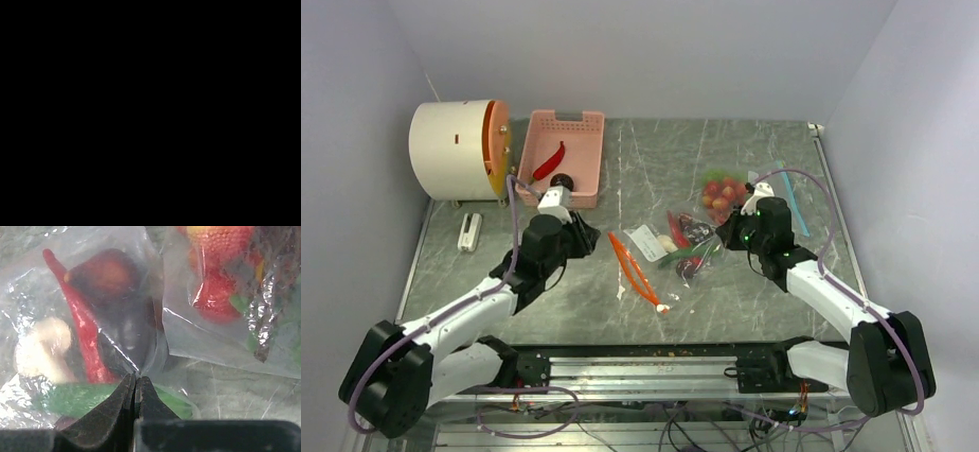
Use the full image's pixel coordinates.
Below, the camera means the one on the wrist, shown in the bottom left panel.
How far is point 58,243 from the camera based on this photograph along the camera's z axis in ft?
0.95

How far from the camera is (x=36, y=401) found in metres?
0.23

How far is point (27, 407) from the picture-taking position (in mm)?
229

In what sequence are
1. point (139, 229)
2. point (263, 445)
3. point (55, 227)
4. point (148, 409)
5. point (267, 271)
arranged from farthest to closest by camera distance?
point (55, 227), point (139, 229), point (267, 271), point (148, 409), point (263, 445)

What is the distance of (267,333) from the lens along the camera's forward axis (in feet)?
0.51

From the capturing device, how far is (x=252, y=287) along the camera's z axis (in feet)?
0.52

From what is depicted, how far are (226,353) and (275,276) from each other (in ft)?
0.16

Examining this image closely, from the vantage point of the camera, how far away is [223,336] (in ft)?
0.54

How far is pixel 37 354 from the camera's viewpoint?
243 mm

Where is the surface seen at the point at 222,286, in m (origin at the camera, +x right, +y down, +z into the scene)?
(0.041, -0.029, 0.163)

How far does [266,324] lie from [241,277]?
2.9cm

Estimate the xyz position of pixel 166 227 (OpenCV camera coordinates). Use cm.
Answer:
(1.3, -9.4, 24.2)

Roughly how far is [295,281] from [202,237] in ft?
0.18

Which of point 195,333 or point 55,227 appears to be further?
point 55,227

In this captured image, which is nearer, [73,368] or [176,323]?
[176,323]

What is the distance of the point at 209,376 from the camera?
22.7 centimetres

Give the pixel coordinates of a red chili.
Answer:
[79,323]

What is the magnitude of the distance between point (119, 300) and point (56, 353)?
0.07 meters
